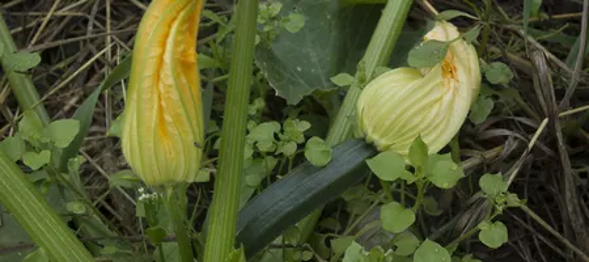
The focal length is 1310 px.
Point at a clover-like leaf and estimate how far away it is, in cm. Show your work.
Pixel: (444, 170)
Opposite edges: (428, 159), (457, 181)
Size in the image = sqrt((457 - 428)**2 + (181 - 159)**2) = 36 px
True size ~ 2.6 cm
Depth = focal length * true size / size in the image = 1310 * 2.6 / 36 = 94.6 cm
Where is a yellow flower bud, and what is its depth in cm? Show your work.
Pixel: (422, 98)
Opposite edges: (368, 142), (475, 55)
Size in the image = sqrt((475 - 368)**2 + (142 - 55)**2) = 138 px
True size ~ 10.4 cm
Depth = focal length * true size / size in the image = 1310 * 10.4 / 138 = 98.7 cm
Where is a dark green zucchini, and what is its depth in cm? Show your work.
Pixel: (300, 195)
Opposite edges: (237, 239), (373, 147)
Size in the image = sqrt((373 - 237)**2 + (239 - 147)**2) = 164 px
True size ~ 12.4 cm
Depth = focal length * true size / size in the image = 1310 * 12.4 / 164 = 99.0 cm
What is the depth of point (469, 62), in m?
1.00
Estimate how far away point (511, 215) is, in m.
1.11
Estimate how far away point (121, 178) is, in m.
1.06
